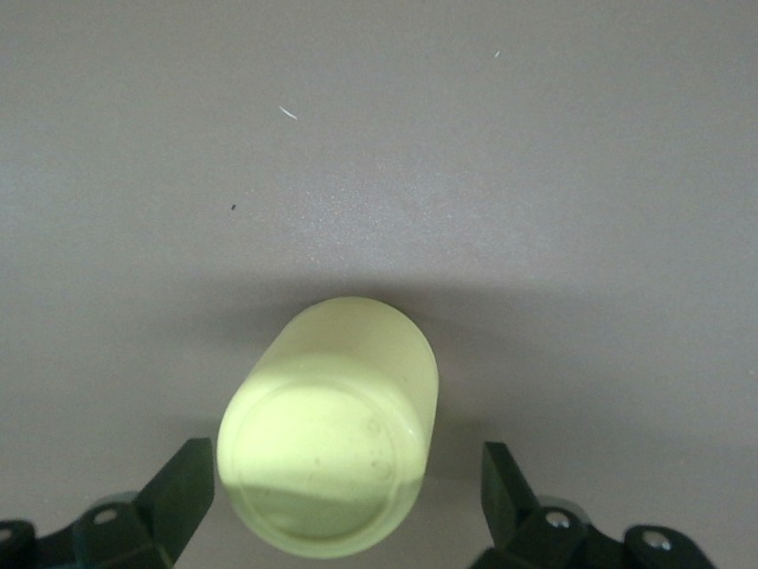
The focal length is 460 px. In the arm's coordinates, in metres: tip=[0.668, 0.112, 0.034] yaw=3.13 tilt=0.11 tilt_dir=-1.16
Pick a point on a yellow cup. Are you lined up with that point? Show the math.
Yellow cup: at (325, 435)
Where the gripper would land: (351, 453)
Error right in the image ≈ -0.001 m
Error up in the image ≈ 0.023 m
Image right, in the arm's axes = (cos(yaw), sin(yaw)) = (cos(3.13), sin(3.13)) = (-1.000, 0.012)
Image up, in the arm's axes = (-sin(yaw), cos(yaw)) = (-0.012, -1.000)
Move = error right × image right + error up × image up = -0.001 × (-1.000, 0.012) + 0.023 × (-0.012, -1.000) = (0.001, -0.023) m
New position = tip + move = (0.668, 0.112) + (0.001, -0.023) = (0.669, 0.089) m
Length of the move = √(0.001² + (-0.023)²) = 0.023 m
Lined up (within 0.02 m)? 0.023 ≥ 0.02, so no
